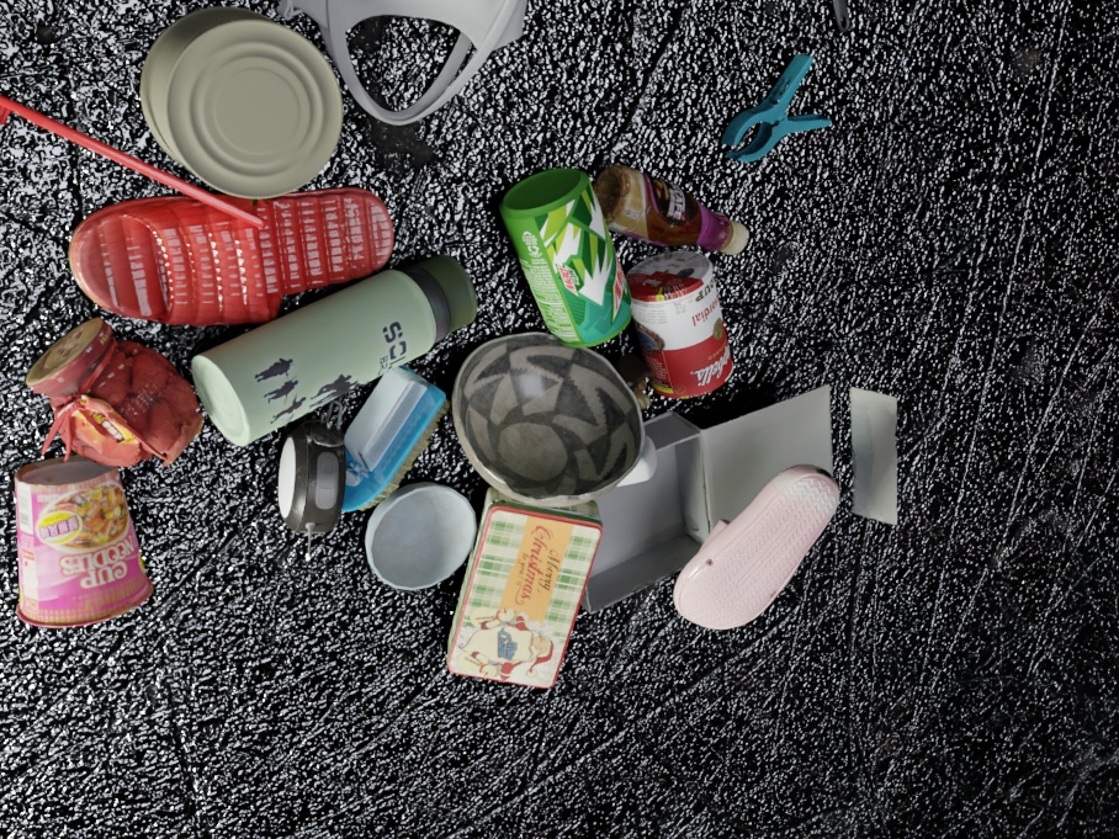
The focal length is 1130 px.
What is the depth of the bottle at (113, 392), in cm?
84.0
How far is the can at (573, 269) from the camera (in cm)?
100.6
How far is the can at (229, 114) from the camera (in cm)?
81.8
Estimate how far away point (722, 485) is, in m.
1.150
